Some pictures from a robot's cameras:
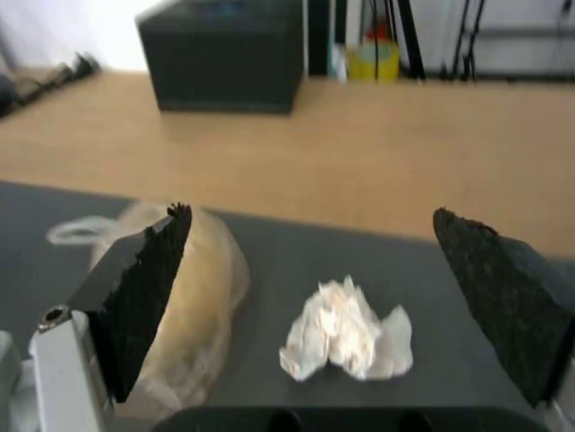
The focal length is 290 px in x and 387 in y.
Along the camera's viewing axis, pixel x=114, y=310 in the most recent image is 7.5 centimeters out.
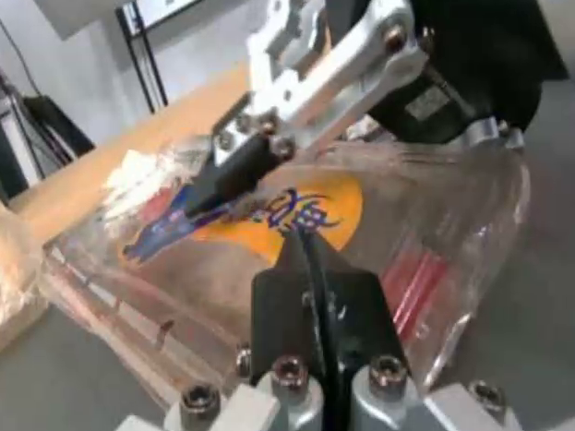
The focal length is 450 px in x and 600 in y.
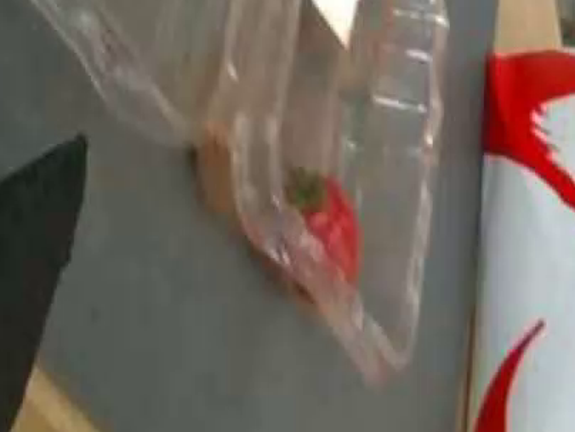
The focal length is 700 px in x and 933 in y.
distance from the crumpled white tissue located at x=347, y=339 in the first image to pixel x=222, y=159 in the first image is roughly 22.9 centimeters
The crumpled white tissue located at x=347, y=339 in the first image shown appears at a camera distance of 17.3 centimeters.
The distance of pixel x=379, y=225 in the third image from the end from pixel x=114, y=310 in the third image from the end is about 23.1 centimeters.
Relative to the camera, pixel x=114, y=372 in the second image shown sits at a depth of 18.9 centimeters.
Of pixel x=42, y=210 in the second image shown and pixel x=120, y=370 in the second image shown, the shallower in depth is pixel x=120, y=370 in the second image shown.
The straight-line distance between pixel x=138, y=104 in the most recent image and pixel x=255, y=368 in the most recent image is 6.6 centimeters.
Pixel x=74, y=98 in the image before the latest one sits 250.4 centimeters from the camera.
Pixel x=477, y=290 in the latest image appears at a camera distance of 37.6 centimeters.
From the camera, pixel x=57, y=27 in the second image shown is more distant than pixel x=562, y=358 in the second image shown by 160.5 centimeters.
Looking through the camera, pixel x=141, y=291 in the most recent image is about 14.7 centimeters away.
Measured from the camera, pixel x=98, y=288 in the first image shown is 7.7 centimeters away.
